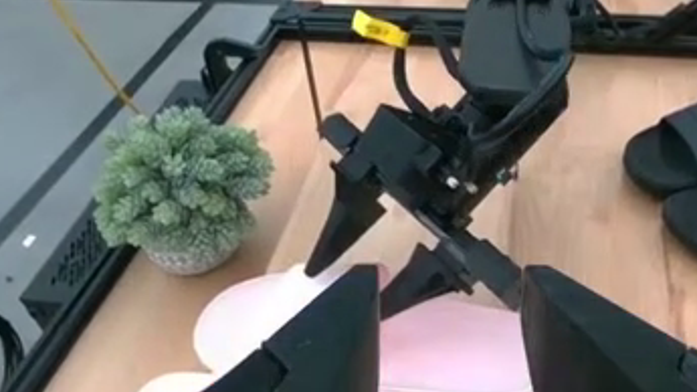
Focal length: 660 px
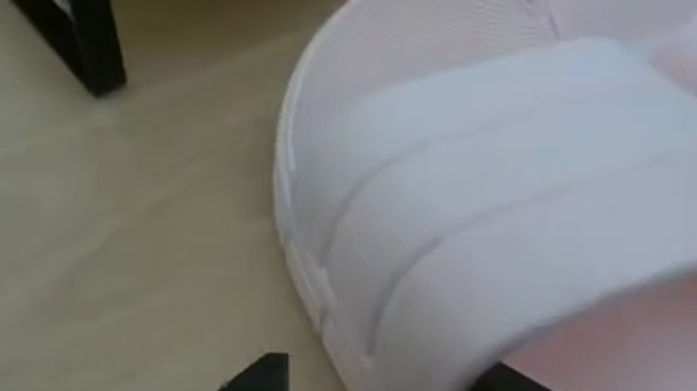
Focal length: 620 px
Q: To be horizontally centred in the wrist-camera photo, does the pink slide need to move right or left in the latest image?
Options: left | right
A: left
